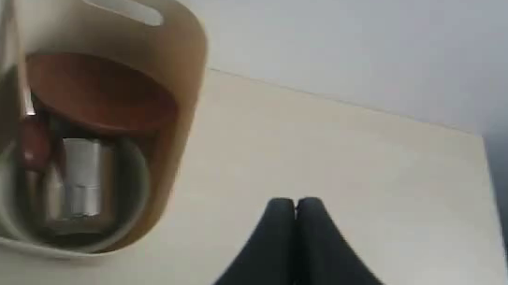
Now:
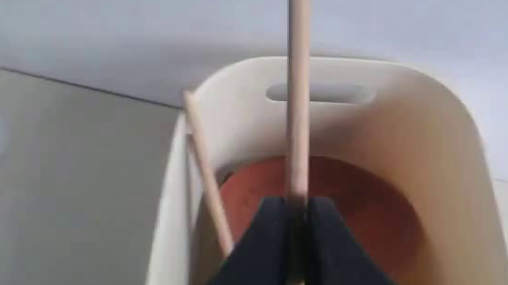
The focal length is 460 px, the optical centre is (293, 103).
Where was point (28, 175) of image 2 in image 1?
out of view
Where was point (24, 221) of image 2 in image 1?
out of view
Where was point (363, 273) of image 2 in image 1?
on the gripper
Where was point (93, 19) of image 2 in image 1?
out of view
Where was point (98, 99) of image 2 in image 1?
out of view
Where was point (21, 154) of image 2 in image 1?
out of view
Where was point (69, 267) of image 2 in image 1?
out of view
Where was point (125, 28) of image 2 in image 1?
out of view
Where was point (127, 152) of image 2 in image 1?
out of view
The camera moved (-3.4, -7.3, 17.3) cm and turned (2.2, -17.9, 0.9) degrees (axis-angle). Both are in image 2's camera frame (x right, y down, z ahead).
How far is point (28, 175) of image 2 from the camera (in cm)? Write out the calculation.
Match in image 1: out of view, so can't triangulate
Depth ≈ 39.3 cm
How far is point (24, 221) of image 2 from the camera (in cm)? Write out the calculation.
Match in image 1: out of view, so can't triangulate
Depth ≈ 37.5 cm
